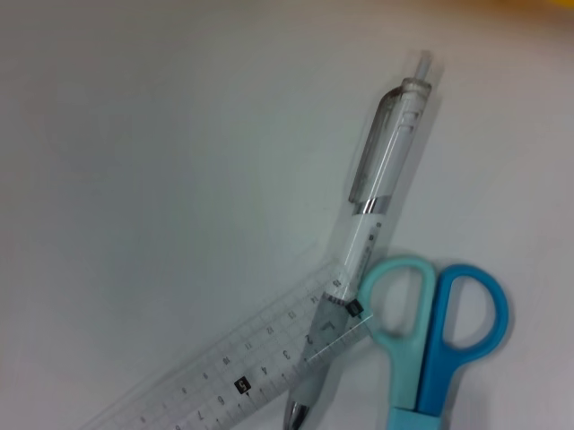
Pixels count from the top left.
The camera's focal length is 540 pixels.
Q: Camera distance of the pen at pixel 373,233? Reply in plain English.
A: Close to 191 millimeters.
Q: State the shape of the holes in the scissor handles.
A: Rounded ovals
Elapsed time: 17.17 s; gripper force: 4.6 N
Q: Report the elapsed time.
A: The elapsed time is 17.17 s.
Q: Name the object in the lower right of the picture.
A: It is a pair of scissors.
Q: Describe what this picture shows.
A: A pen, a clear ruler and a pair of blue and teal scissors lie on a plain pale surface, with the ruler overlapping the pen.
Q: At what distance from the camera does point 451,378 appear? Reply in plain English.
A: Depth: 195 millimeters.
